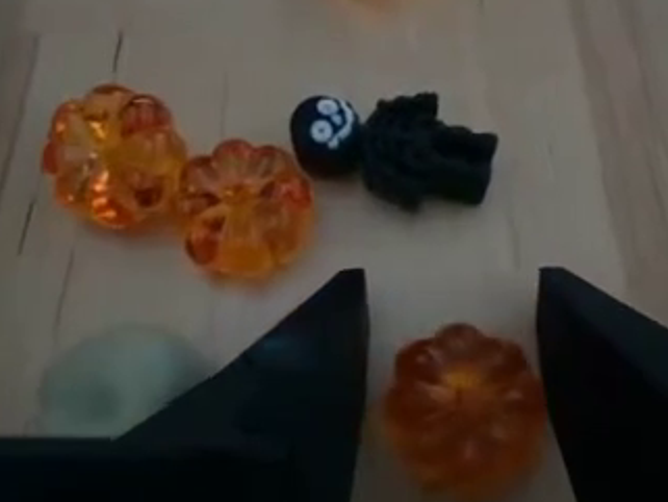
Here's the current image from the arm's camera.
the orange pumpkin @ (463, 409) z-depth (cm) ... 9
